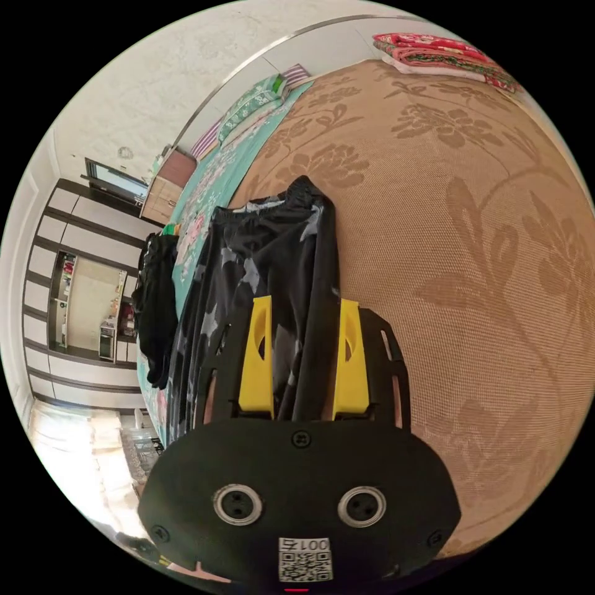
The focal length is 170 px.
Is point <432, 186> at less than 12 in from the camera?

yes

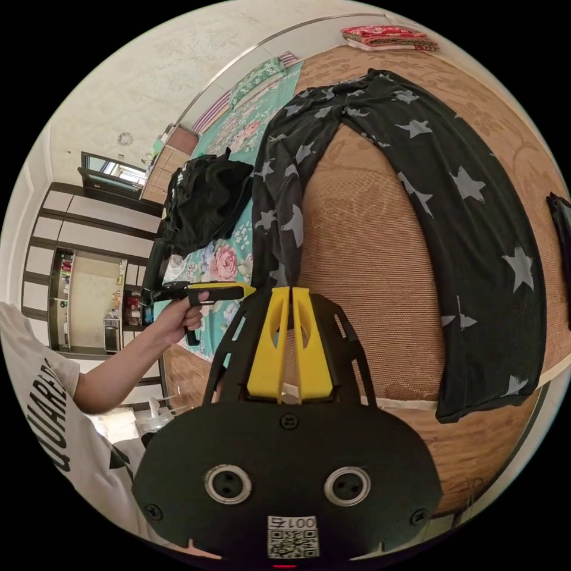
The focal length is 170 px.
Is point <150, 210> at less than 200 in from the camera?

yes

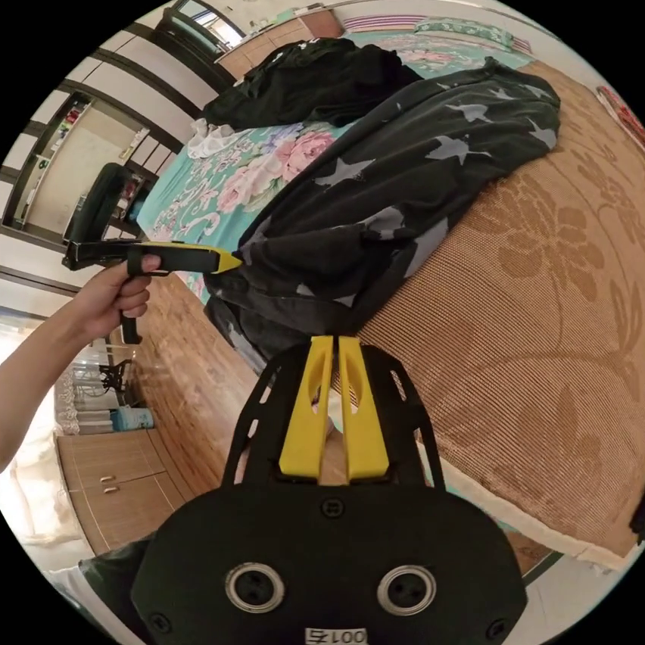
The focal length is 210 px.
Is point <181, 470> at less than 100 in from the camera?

yes

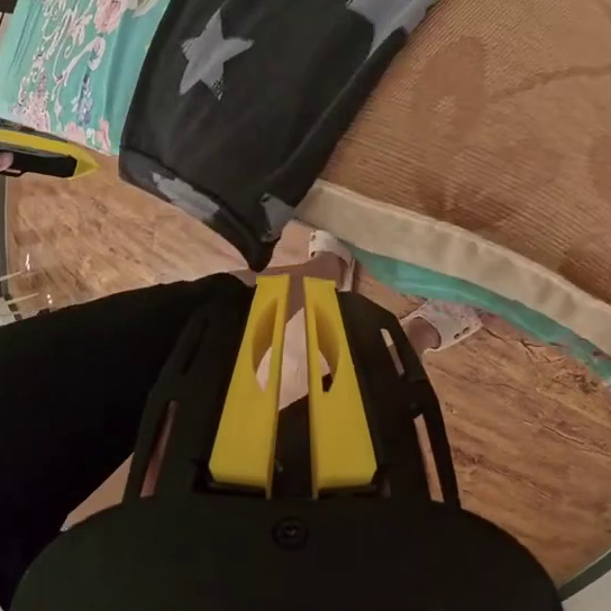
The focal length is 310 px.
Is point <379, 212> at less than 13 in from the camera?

yes

